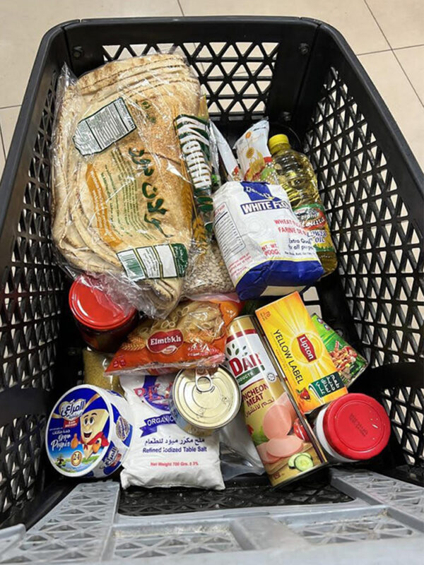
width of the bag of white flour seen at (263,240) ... 11.1 centimetres
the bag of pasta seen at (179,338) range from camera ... 101.9 centimetres
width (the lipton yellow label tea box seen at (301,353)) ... 6.3 centimetres
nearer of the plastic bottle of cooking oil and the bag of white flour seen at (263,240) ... the bag of white flour
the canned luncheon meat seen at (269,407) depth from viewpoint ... 100.9 centimetres
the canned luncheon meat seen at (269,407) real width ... 6.6 centimetres
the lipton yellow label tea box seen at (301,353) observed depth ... 102.5 centimetres
